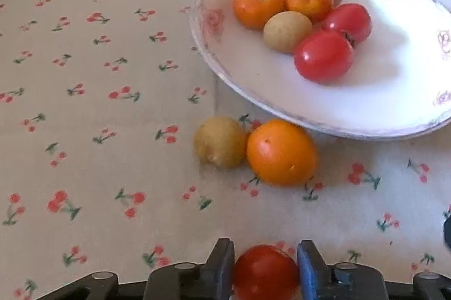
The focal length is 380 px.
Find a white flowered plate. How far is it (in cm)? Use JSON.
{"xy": [397, 103], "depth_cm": 22.7}
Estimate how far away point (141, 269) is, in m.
0.165
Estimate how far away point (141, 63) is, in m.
0.230
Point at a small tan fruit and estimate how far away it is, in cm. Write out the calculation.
Position in the image: (220, 142)
Endpoints: (193, 138), (246, 145)
Apparent size = √((246 − 193)² + (145 − 138)²) = 53 px
Real size ≈ 2.7 cm
Distance from the camera = focal length × real size / apparent size = 380 × 2.7 / 53 = 19.4 cm
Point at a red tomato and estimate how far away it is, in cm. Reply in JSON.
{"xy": [265, 277], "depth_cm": 13.6}
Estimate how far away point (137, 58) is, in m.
0.232
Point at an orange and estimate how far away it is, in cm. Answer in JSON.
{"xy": [281, 152], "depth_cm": 17.5}
